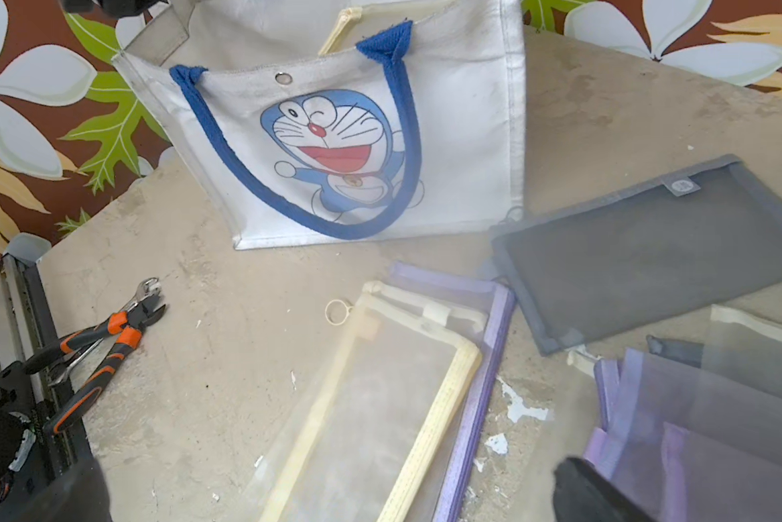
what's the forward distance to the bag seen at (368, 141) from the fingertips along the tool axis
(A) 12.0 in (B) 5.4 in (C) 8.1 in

(A) 12.0 in

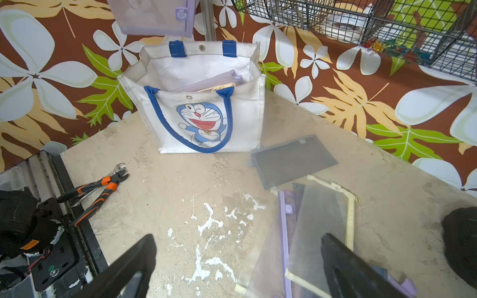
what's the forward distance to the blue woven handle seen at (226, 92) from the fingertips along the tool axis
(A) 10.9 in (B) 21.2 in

(A) 10.9 in

